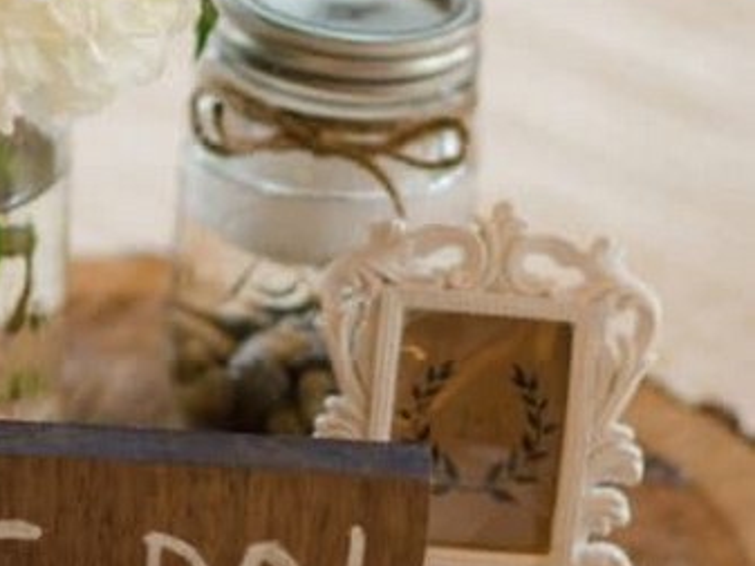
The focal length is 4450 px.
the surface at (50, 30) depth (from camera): 1.044 metres
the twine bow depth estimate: 1.188 metres
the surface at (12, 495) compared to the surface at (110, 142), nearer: The surface at (12, 495)
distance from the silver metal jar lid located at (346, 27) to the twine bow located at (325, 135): 0.029 metres
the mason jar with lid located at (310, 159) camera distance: 1.196 metres
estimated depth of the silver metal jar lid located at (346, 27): 1.187 metres
